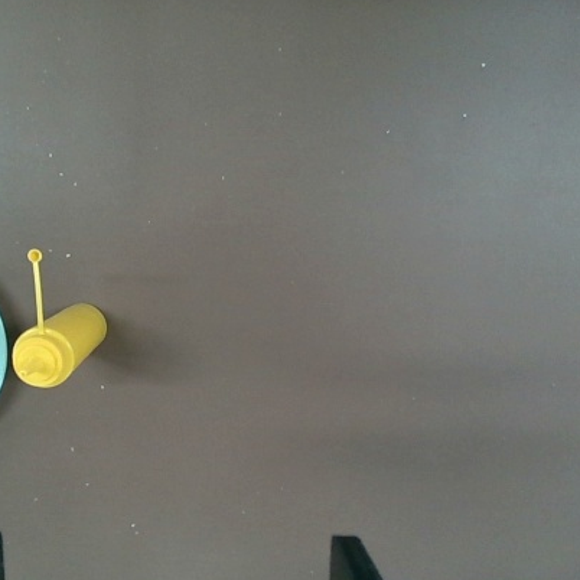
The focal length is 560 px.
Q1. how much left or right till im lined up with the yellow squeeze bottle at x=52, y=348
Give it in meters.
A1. left by 0.103

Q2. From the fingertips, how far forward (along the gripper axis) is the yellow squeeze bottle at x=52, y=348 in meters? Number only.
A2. 0.258

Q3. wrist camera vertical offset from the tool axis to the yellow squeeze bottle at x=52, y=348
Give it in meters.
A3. up by 0.027

